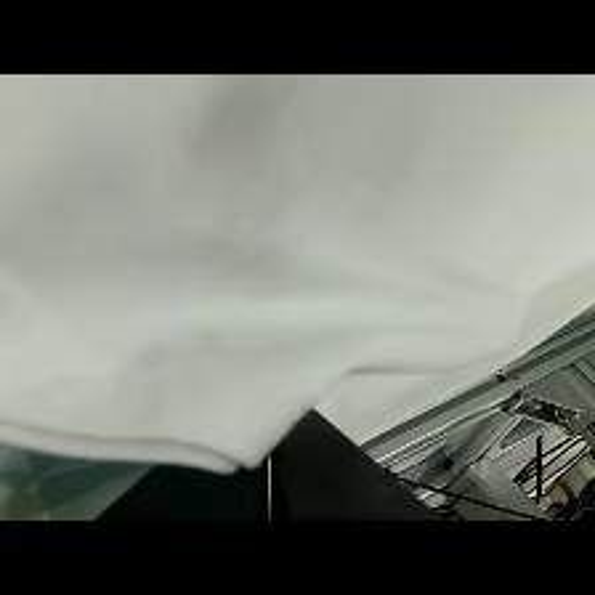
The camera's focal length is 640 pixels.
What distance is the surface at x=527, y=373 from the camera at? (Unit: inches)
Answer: Roughly 12.3 inches.
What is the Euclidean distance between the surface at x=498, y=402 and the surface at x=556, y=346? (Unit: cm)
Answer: About 5.3 centimetres.
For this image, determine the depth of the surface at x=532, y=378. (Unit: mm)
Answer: 312 millimetres from the camera.
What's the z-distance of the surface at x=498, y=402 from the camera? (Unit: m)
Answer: That's 0.302 metres.
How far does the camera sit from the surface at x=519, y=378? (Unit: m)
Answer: About 0.310 metres.
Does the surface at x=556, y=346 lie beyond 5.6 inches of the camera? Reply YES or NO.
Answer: YES
